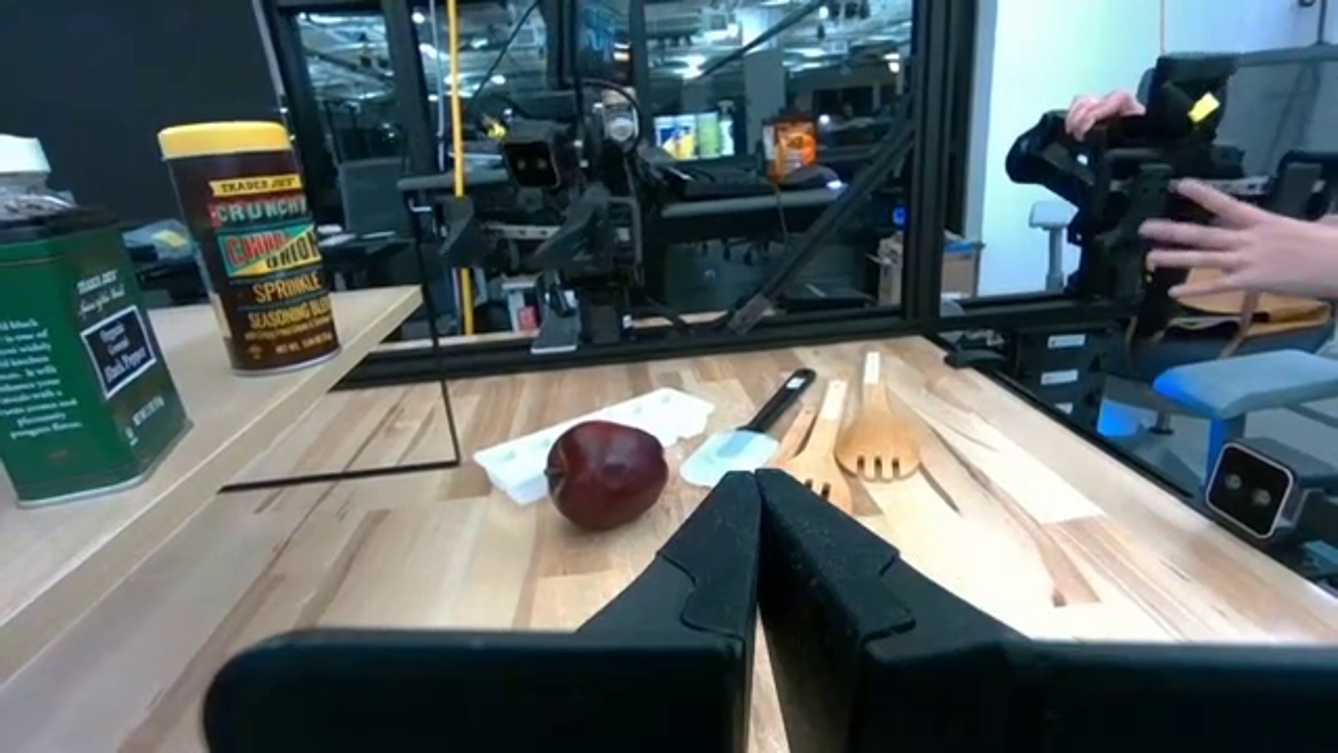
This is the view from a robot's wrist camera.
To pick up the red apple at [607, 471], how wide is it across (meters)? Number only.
0.077
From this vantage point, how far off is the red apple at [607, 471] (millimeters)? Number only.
427
